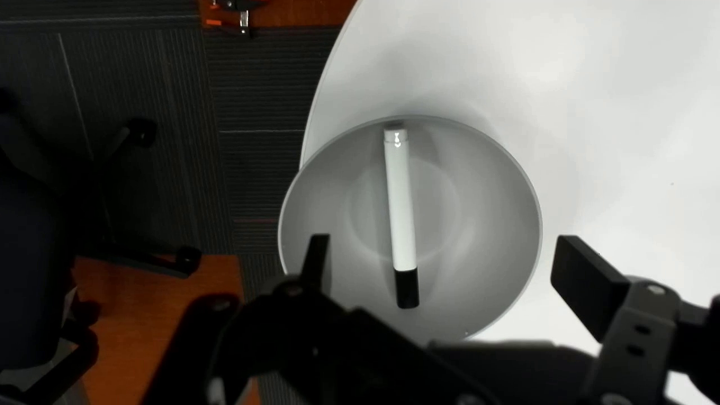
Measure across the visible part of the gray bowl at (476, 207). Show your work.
Real span ≈ 16.7 cm
Edges: (303, 166), (530, 276)
Apparent span = √((530 − 303)² + (276 − 166)²) = 252 px
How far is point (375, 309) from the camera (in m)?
0.325
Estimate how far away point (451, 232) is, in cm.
33.9
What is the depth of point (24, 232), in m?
0.680
